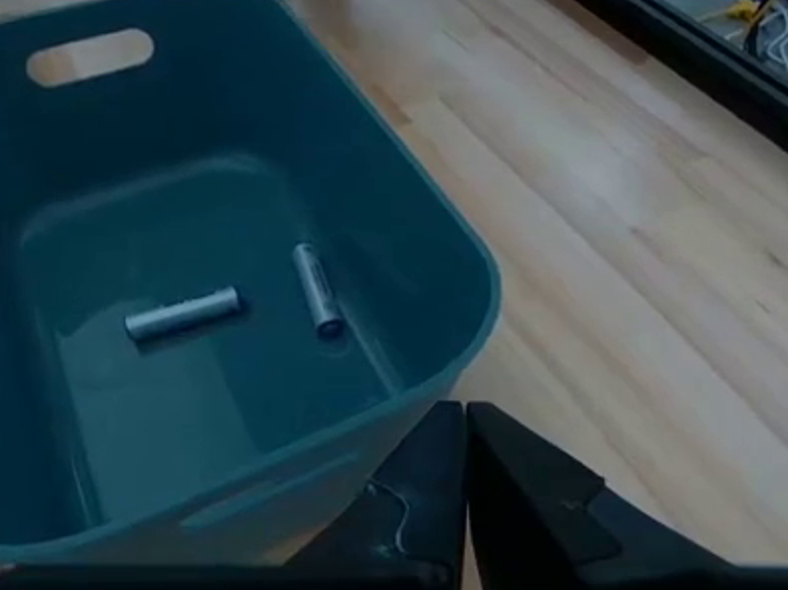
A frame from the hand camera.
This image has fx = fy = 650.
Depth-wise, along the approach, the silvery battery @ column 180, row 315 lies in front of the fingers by 133 millimetres.
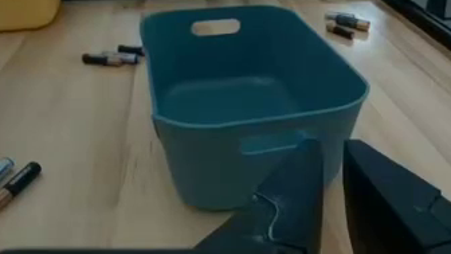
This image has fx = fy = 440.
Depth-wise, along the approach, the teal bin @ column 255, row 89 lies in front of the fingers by 312 millimetres.
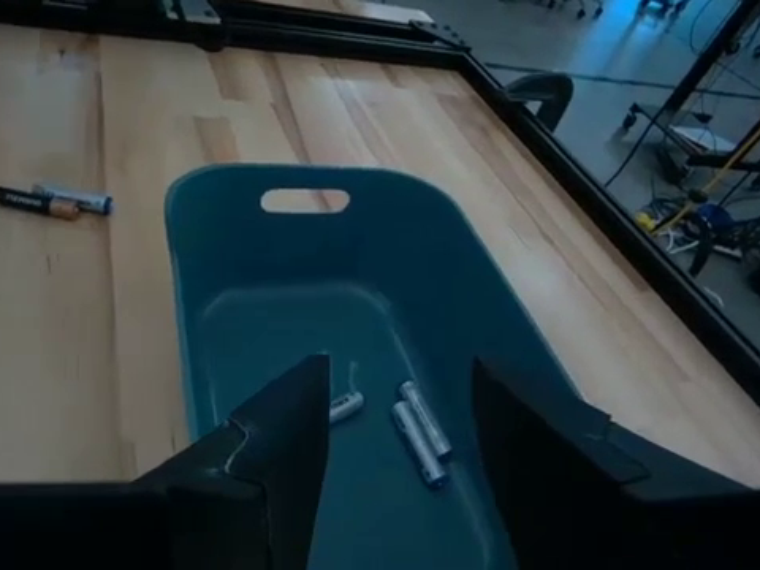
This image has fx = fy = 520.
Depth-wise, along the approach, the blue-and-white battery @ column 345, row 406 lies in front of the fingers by 118 millimetres.
